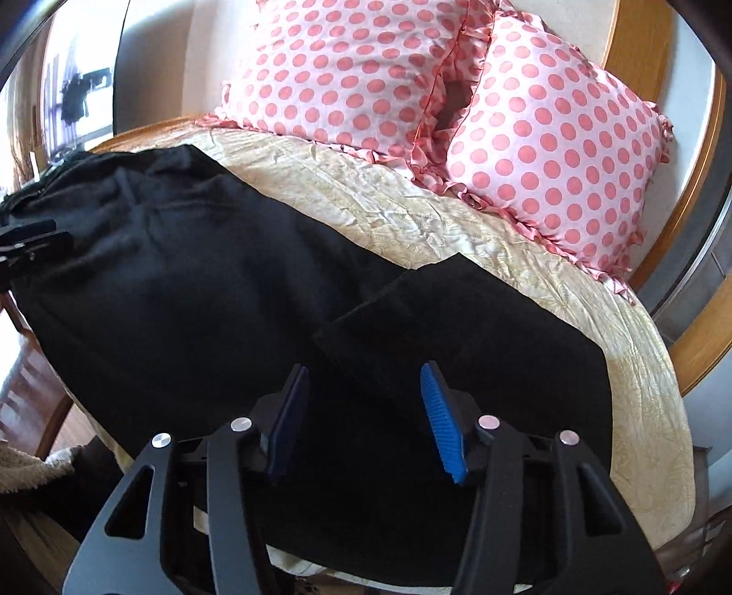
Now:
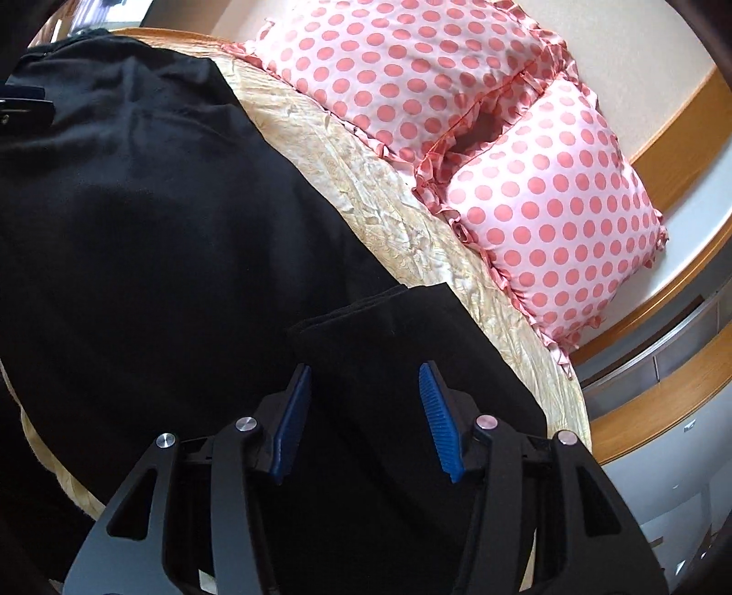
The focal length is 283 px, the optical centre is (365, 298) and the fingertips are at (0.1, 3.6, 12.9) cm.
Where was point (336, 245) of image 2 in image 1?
[342, 258]
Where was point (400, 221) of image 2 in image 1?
[406, 214]
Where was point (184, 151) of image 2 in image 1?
[195, 229]
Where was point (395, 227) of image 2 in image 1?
[401, 221]
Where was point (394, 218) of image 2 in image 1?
[399, 213]
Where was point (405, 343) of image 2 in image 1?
[426, 321]
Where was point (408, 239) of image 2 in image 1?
[417, 226]
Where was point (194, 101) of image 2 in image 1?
[188, 184]
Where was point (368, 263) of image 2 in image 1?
[374, 263]
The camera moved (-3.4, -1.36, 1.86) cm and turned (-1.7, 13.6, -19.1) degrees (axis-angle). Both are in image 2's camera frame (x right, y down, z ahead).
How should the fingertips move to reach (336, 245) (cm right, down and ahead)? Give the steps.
Match in image 1: (342, 258)
Lens distortion: small
Corrected for the turn = (342, 258) rotated by (1.7, -13.6, 19.1) degrees = (290, 231)
Disparity in x = 290 - 336 = -46 px
Pixels from centre = 290 - 365 = -75 px
Depth = (focal length * move right - pixels from centre * move ahead) / disparity = (283 * (-3.4) - (-75) * 1.86) / (-46) = (-962.2 - (-139.5)) / (-46) = -822.7 / (-46) = 17.9 cm
Right of the camera = (x - centre x) * depth / focal length = (336 - 365) * 17.9 / 283 = -1.8 cm
Down from the camera = (y - centre y) * depth / focal length = (245 - 298) * 17.9 / 283 = -3.4 cm
From the fingertips = (right, down, depth) - fingertips = (-1.8, -3.4, 17.9) - (0.1, 3.6, 12.9) = (-1.9, -7.0, 5.0) cm
Between the fingers? no
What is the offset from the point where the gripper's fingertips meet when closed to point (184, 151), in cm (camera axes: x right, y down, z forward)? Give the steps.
Match in image 1: (195, 229)
Lens distortion: too large to triangulate
Depth by eye ~ 13.9 cm
Right of the camera ~ -11.9 cm
Down from the camera ~ -9.7 cm
From the fingertips = (right, down, depth) - fingertips = (-11.9, -9.7, 13.9) - (0.1, 3.6, 12.9) = (-12.0, -13.3, 1.0) cm
Between the fingers? no
